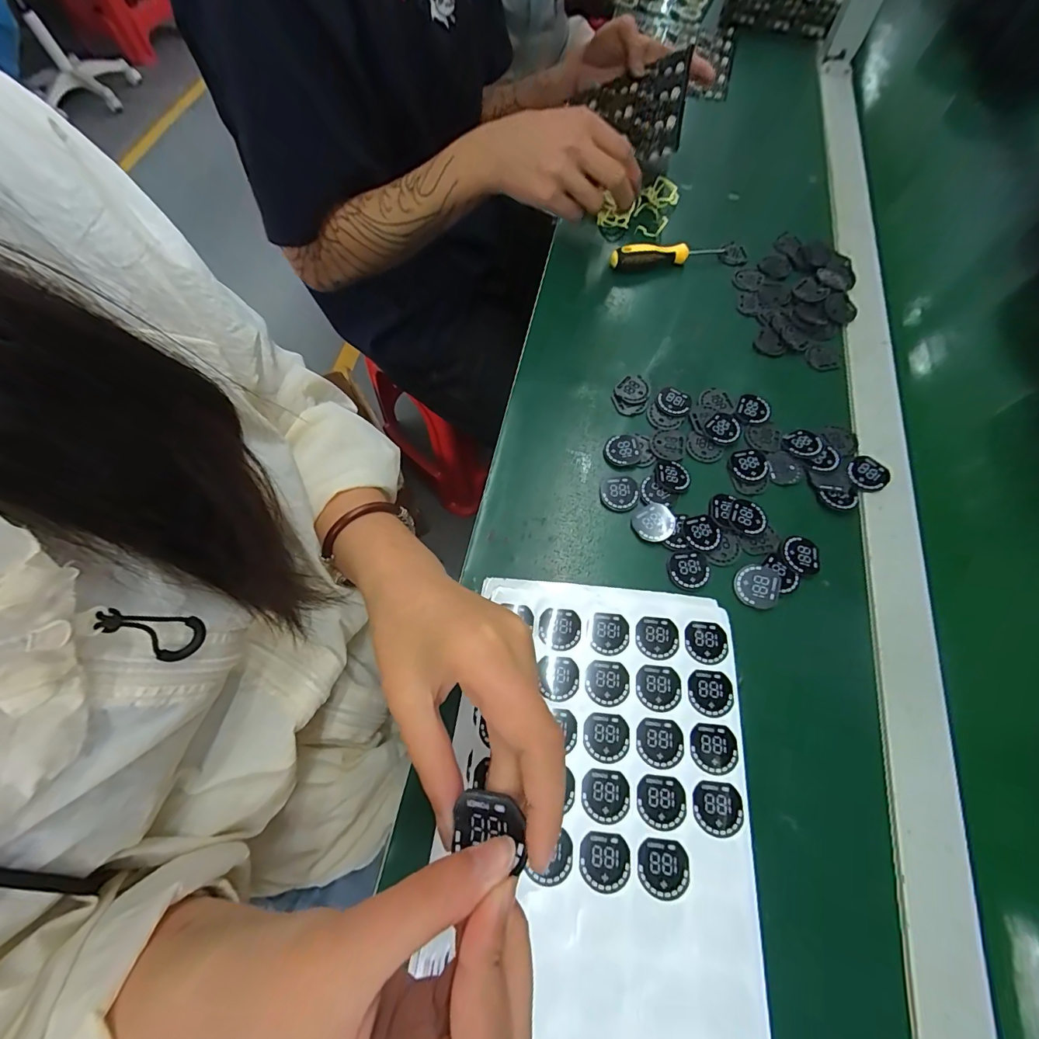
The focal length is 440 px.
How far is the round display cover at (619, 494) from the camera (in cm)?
35.5
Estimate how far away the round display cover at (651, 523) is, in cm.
34.3
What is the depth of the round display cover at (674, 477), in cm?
35.9
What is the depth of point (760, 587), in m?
0.32
